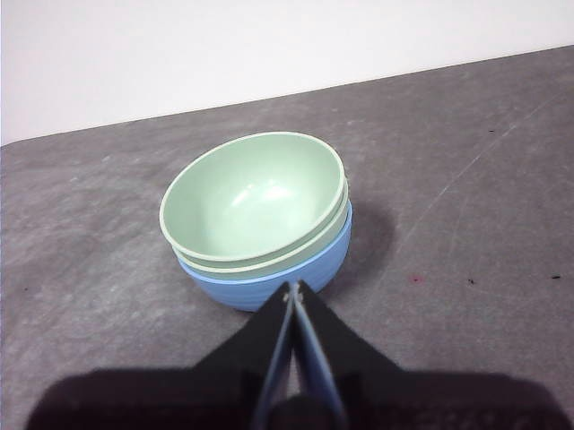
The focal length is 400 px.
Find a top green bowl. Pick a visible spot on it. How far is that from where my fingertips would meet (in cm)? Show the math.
Where the fingertips would meet: at (293, 291), depth: about 13.4 cm
Top green bowl: at (252, 198), depth: about 37.1 cm
Forward = object depth - fingertip depth = 37.1 - 13.4 = 23.7 cm
Right of the fingertips: about -3.8 cm
Down from the fingertips: about -4.0 cm
Total distance = sqrt(forward^2 + right^2 + down^2) = sqrt(23.7^2 + (-3.8)^2 + (-4.0)^2) = 24.3 cm
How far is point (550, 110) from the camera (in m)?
0.468
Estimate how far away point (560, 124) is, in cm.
43.7
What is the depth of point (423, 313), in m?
0.272
